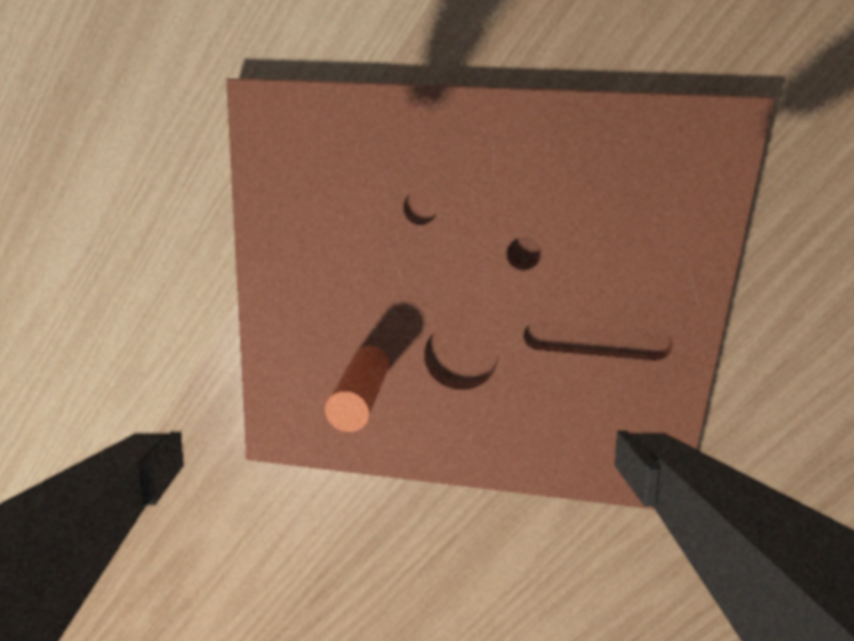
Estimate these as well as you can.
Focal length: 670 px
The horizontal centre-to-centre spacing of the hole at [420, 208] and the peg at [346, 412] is 0.06 m.
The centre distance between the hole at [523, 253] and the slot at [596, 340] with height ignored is 0.04 m.
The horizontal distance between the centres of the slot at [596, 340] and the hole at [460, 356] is 0.05 m.
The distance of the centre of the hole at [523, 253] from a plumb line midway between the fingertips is 0.03 m.
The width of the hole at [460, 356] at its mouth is 0.03 m.
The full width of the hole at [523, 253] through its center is 0.01 m.
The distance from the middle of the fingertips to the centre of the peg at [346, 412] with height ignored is 0.04 m.
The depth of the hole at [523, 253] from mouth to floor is 0.01 m.
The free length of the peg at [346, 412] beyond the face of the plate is 0.04 m.
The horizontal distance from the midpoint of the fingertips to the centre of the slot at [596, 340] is 0.05 m.
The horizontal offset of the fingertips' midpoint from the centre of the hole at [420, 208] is 0.03 m.
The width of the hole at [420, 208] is 0.01 m.
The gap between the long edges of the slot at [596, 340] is 0.01 m.
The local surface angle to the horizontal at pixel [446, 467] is 0°.
